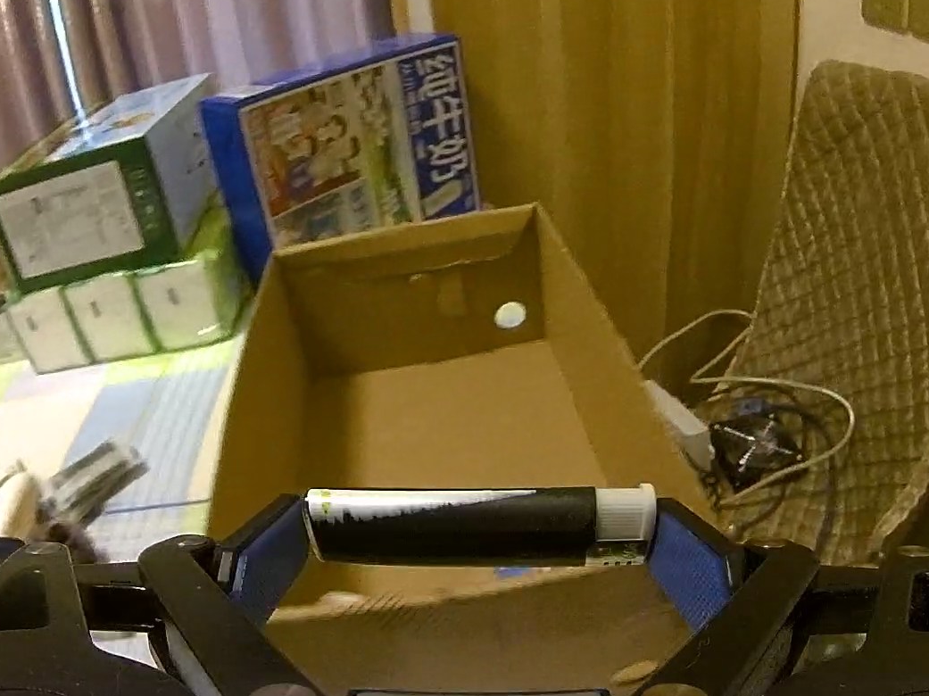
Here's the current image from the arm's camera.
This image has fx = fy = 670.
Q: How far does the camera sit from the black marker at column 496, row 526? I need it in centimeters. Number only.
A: 12.9
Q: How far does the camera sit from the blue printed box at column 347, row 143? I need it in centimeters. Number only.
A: 63.7
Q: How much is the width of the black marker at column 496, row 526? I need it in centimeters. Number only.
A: 1.5
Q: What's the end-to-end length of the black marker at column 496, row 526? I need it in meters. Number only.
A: 0.070
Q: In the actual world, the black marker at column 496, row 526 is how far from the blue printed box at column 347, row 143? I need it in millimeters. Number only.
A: 577
